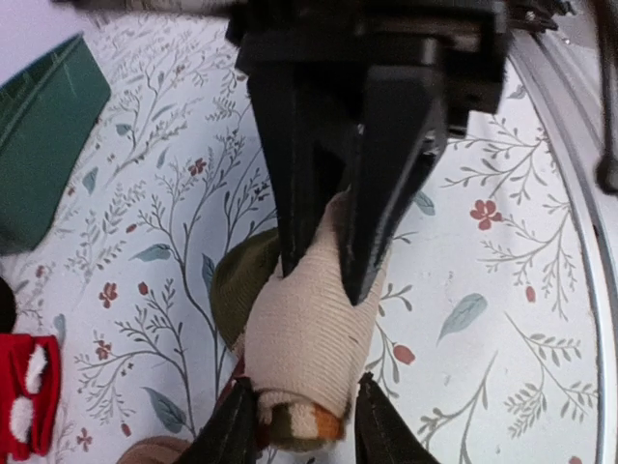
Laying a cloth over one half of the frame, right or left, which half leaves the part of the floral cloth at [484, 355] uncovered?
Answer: left
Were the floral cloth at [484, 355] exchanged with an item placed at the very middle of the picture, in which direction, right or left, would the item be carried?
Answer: right
